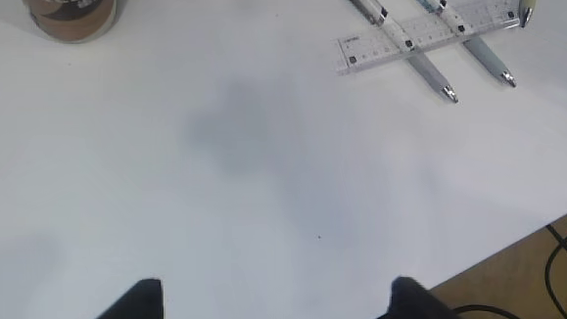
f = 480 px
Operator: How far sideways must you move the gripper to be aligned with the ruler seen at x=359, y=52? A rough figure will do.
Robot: Right by 3 inches
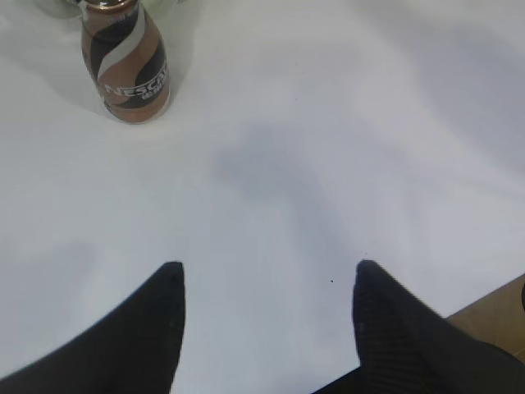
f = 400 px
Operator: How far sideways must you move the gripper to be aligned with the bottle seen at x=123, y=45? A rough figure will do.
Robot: Left by 4 inches
